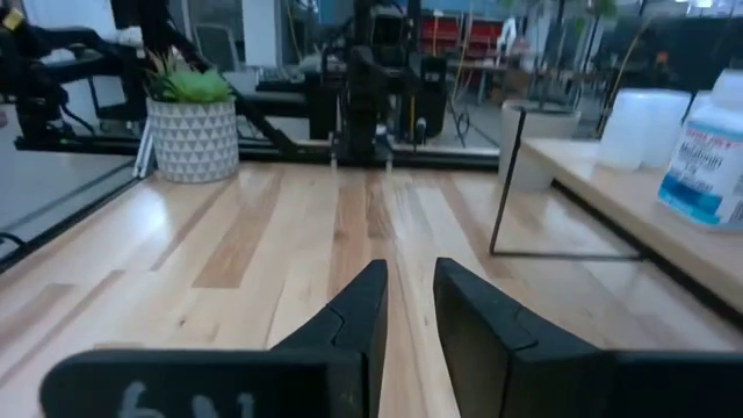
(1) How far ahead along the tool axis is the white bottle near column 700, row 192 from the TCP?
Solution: 12.3cm
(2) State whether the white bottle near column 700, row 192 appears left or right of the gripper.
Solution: right
